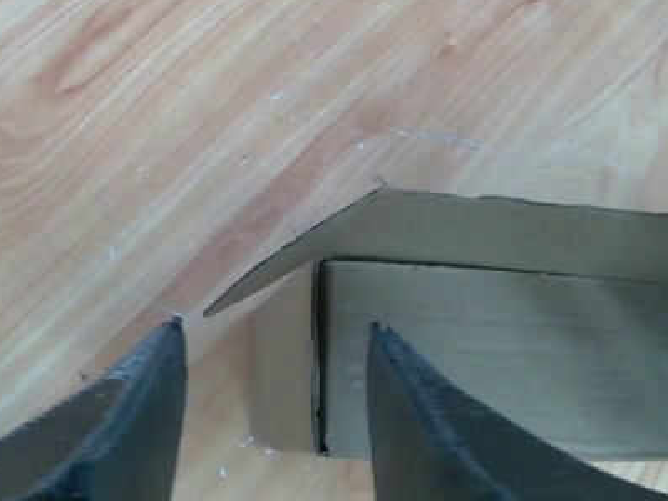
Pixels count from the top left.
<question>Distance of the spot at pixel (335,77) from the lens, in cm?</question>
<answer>About 30.9 centimetres.</answer>
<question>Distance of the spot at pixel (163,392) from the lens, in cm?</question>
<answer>About 11.6 centimetres.</answer>
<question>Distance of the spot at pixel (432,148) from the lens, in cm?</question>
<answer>About 31.3 centimetres.</answer>
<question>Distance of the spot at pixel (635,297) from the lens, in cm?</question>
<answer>About 20.9 centimetres.</answer>
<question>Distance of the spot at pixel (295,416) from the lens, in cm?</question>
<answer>About 20.2 centimetres.</answer>
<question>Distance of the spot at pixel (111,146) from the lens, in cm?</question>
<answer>About 27.6 centimetres.</answer>
